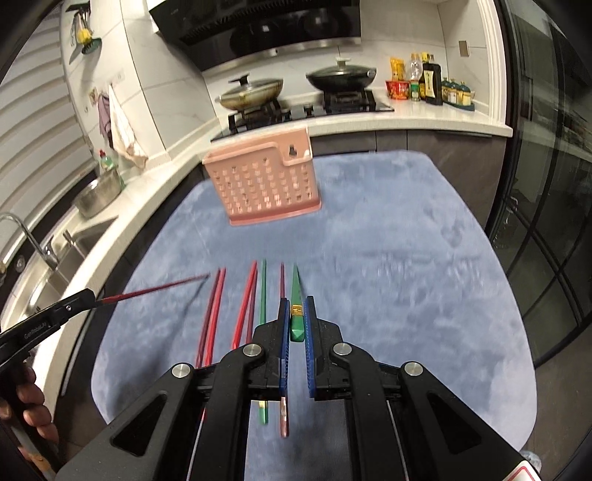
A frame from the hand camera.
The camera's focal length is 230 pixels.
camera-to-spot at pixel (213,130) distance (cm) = 108.3
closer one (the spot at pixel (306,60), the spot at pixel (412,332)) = spot at pixel (412,332)
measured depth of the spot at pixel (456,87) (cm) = 70.9
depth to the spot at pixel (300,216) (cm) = 42.4
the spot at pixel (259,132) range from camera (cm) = 76.5
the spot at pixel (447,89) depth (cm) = 77.8
